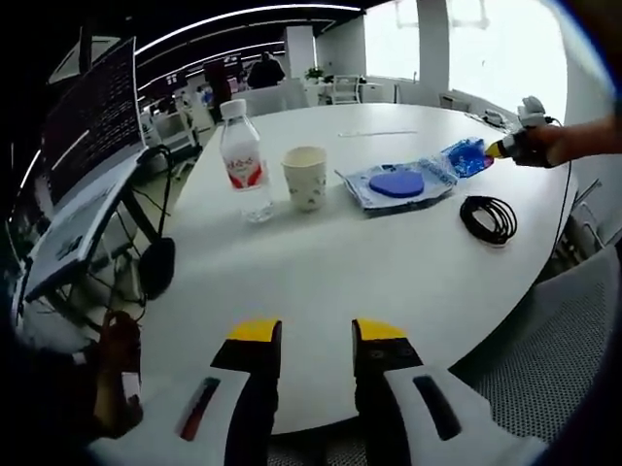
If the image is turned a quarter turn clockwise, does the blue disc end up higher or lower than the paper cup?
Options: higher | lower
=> lower
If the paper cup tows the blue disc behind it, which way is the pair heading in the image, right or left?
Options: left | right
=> left
